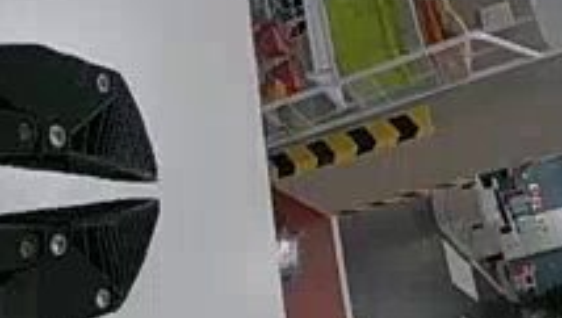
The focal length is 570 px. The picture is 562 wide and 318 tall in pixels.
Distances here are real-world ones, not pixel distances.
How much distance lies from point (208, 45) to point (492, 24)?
76.59 inches

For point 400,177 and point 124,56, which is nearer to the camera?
point 124,56

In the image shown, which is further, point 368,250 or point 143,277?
point 368,250

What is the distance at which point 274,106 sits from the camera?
176.6cm

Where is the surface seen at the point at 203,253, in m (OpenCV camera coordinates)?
(-0.065, 0.082, 0.498)

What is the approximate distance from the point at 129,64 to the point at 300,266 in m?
1.966

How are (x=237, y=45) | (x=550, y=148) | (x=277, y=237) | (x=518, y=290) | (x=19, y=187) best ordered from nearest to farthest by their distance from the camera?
(x=19, y=187), (x=237, y=45), (x=277, y=237), (x=550, y=148), (x=518, y=290)

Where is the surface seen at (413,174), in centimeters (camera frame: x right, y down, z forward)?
(66.7, 8.0, 280.6)

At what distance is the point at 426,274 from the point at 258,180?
199.70 inches

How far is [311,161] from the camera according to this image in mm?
2529

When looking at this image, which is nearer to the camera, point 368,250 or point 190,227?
point 190,227

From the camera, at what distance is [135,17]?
1.700 ft

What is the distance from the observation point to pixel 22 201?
34.9cm

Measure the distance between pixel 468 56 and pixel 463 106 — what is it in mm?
647

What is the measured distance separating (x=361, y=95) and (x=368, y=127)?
0.574 metres

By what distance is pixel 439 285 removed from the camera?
5.846 meters

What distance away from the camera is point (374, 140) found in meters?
2.404

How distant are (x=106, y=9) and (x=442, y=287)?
593.1 cm

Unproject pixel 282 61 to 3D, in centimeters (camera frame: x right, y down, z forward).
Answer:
(1.0, -31.7, 190.2)

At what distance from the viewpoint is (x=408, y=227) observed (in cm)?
529.6

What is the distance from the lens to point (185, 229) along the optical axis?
48.5 cm

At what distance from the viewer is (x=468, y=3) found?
7.836 ft

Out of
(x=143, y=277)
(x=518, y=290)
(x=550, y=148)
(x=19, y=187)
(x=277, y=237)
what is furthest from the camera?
(x=518, y=290)
